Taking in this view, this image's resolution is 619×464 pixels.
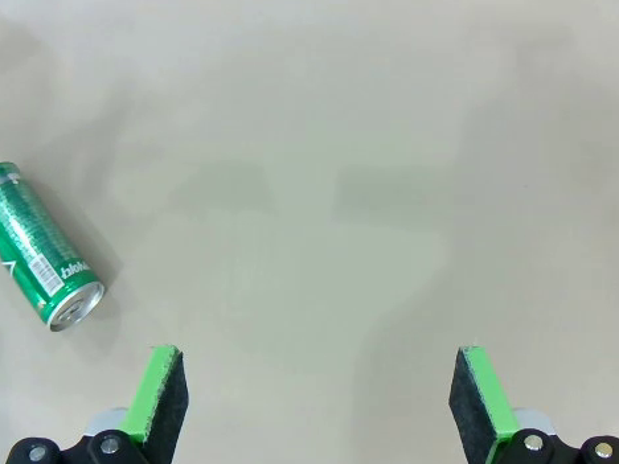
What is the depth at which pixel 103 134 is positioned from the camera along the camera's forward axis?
1.126ft

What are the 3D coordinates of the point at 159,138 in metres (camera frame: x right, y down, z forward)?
(-0.111, -0.069, 0.338)

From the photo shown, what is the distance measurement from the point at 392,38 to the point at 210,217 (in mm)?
181

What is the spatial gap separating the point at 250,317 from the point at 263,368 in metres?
0.036

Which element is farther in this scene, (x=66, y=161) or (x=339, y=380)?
(x=66, y=161)

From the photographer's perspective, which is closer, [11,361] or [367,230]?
[367,230]

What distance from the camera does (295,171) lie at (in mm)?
325

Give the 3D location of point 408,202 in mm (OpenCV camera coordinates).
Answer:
(66, -20, 316)

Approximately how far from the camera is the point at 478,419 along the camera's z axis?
10.2 cm

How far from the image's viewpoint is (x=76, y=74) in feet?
1.147

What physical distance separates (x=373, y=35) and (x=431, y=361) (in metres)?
0.234

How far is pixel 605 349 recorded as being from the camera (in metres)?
0.295

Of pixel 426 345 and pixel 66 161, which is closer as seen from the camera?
pixel 426 345

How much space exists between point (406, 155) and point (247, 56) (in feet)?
0.446

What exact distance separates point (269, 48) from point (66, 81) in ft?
0.569

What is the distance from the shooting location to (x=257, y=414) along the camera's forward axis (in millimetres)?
320

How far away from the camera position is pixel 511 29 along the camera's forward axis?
314 mm

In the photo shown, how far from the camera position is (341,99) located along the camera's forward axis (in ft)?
1.064

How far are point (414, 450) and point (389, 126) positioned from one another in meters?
0.227

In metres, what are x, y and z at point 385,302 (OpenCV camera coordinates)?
(0.051, 0.047, 0.315)

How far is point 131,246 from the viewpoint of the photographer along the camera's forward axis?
0.336 m
